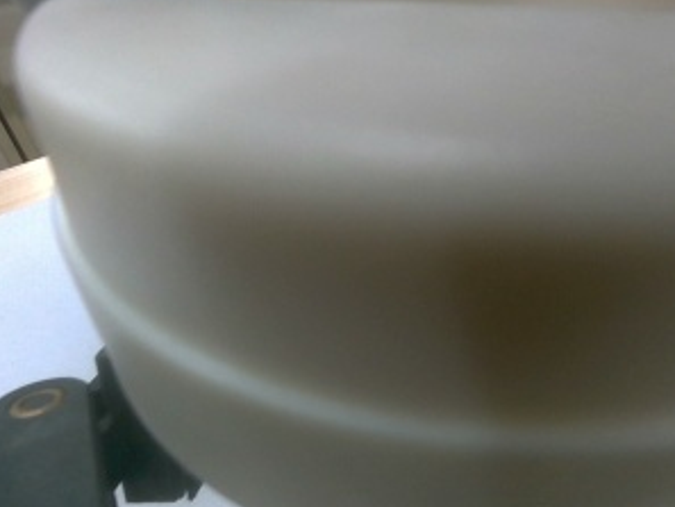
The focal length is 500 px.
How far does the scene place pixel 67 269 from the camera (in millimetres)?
207

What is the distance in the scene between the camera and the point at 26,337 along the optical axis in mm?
179

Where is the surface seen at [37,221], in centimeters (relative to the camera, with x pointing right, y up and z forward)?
(-13.6, 1.5, 23.7)

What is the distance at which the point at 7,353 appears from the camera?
17.4cm

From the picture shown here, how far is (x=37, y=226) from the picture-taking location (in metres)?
0.234

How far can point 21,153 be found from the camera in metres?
1.253

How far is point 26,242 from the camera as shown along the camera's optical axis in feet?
0.737

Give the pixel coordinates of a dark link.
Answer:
[28,458]

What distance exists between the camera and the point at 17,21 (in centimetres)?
114.3

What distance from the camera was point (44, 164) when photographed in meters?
0.333
